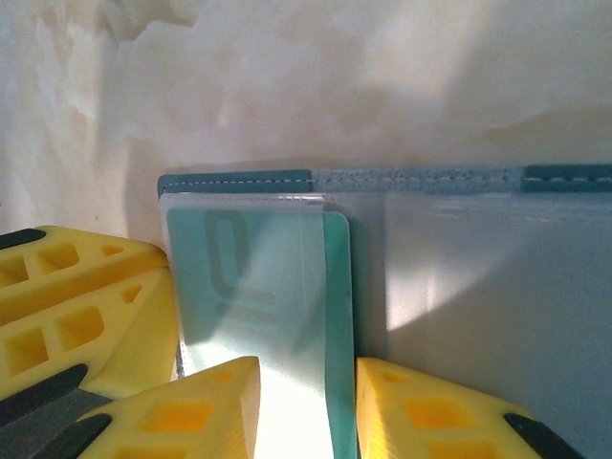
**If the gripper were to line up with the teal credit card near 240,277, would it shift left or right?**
left

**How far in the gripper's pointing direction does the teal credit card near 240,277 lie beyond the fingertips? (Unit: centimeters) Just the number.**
1.5

